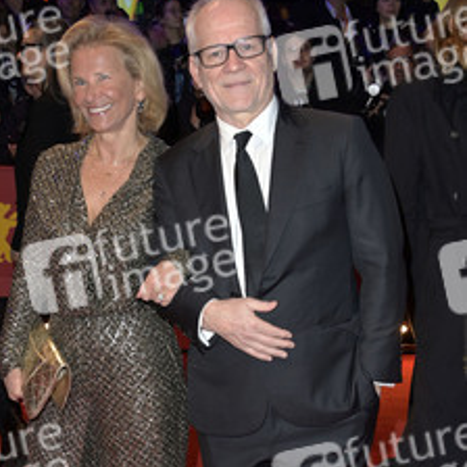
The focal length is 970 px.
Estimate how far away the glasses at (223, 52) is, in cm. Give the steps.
Edge pixels: (193, 56), (269, 38)
Actual size ≈ 15.7 cm
Apparent size = √((269 - 193)² + (56 - 38)²) = 78 px
Depth = focal length · actual size / apparent size = 970 · 15.7 / 78 = 195.2 cm
